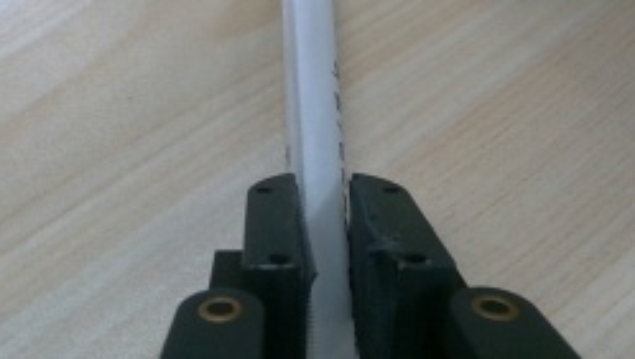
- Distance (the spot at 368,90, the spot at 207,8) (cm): 4.7
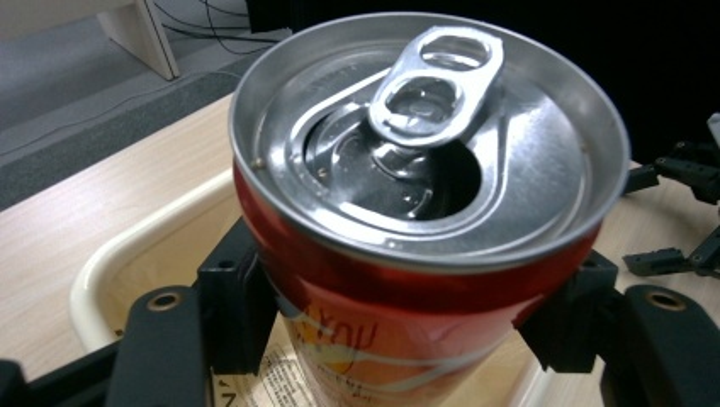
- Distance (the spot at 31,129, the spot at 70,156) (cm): 24.9
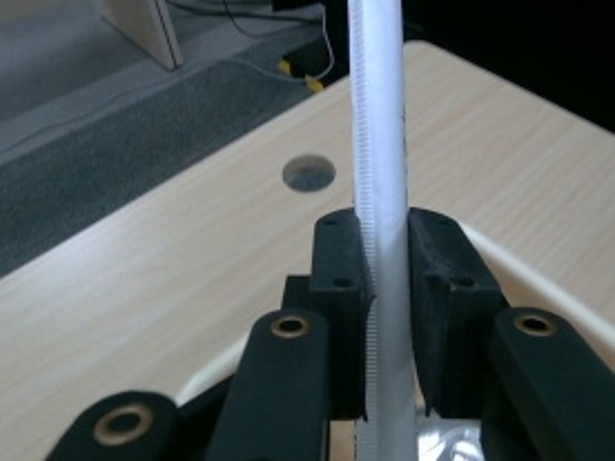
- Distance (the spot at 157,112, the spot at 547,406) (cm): 163.7
